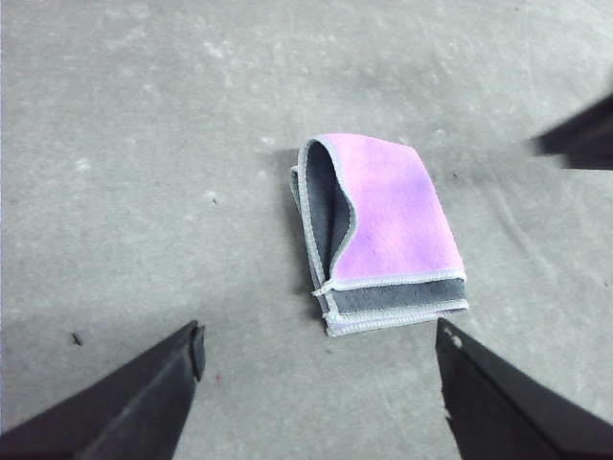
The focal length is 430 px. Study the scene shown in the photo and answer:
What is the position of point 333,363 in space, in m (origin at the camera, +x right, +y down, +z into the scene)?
(0.009, 0.083, 0.269)

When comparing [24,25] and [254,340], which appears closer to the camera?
[254,340]

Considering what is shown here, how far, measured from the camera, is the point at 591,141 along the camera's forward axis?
9.63 inches

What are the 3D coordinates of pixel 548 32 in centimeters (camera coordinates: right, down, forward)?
(31.3, -27.0, 59.7)

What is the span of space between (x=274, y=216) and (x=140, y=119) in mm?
113

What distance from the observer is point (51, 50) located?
0.299 m

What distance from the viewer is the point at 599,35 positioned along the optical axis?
2.154 ft

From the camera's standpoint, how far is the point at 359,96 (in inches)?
15.43

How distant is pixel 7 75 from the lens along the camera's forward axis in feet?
0.913

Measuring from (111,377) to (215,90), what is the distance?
282 mm

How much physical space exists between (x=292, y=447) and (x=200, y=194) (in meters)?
0.164

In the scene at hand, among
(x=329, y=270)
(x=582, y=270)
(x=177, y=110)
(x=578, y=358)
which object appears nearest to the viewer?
(x=329, y=270)

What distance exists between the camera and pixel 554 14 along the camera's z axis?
630mm

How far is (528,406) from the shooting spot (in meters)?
0.082

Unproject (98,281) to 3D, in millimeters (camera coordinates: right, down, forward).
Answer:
(-122, 29, 241)

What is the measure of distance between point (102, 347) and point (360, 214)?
16.8 cm

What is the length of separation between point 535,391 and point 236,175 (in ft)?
0.823

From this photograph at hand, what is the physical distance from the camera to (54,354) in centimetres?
21.8

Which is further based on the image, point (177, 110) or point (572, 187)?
point (572, 187)

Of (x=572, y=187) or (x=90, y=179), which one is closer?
(x=90, y=179)

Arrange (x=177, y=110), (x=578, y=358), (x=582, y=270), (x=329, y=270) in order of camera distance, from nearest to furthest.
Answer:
(x=329, y=270) → (x=177, y=110) → (x=578, y=358) → (x=582, y=270)

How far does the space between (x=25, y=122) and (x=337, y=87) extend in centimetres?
23.7

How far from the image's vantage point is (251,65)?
14.20 inches
